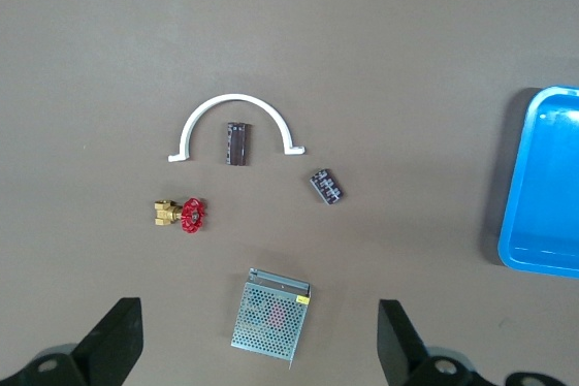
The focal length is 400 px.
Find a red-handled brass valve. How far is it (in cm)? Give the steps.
Position in the image: (191, 213)
Edges: (156, 215), (203, 215)
Size in pixels = 203 - 156 = 47 px
True size ≈ 7.3 cm
Distance = focal length * true size / size in pixels = 400 * 7.3 / 47 = 62.1 cm
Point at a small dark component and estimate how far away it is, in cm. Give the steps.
Position in the image: (321, 181)
Edges: (317, 173), (338, 201)
Size in pixels = sqrt((338 - 317)^2 + (201 - 173)^2) = 35 px
True size ≈ 5.1 cm
Distance = focal length * true size / size in pixels = 400 * 5.1 / 35 = 58.3 cm
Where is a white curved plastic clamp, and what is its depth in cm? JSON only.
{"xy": [292, 150], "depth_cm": 57.2}
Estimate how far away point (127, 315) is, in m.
0.137
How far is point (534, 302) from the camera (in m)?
0.612
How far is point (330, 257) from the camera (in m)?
0.621
